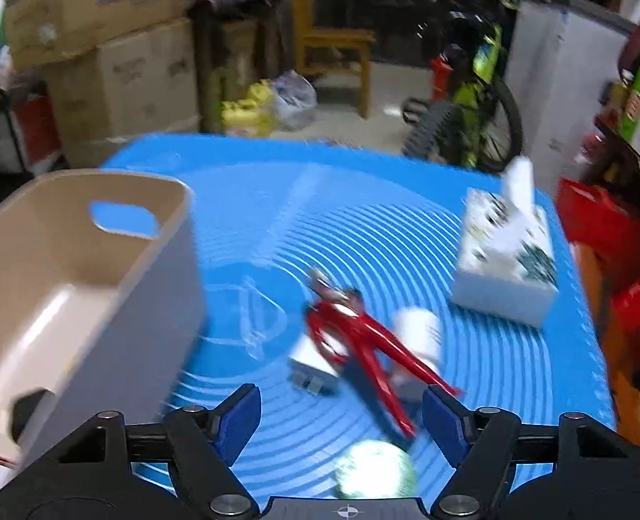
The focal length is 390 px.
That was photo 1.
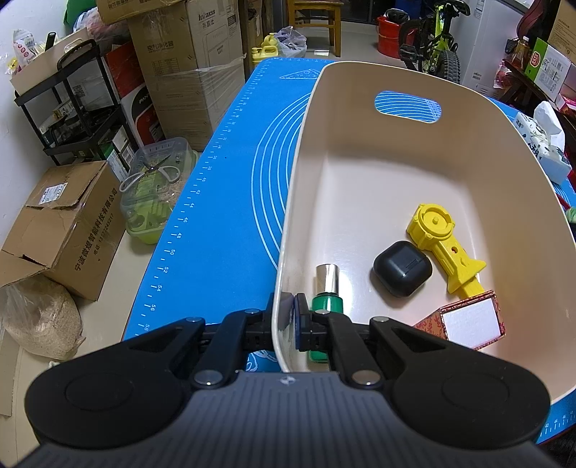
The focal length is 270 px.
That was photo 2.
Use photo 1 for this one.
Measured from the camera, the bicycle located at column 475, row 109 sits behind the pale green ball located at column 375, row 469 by 631 mm.
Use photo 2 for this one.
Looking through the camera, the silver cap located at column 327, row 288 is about 205 mm away.
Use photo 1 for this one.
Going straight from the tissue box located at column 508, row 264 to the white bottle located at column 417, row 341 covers 110 mm.
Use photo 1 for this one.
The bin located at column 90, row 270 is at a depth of 343 mm.
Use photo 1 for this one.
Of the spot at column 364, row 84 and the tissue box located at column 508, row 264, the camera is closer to the tissue box located at column 508, row 264.
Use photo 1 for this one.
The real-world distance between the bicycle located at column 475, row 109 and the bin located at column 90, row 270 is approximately 858 mm.
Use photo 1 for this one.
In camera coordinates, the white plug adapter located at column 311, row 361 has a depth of 264 mm.
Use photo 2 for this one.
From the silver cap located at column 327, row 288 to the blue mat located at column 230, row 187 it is 161 mm.
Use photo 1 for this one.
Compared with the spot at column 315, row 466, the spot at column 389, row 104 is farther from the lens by 1882 mm.
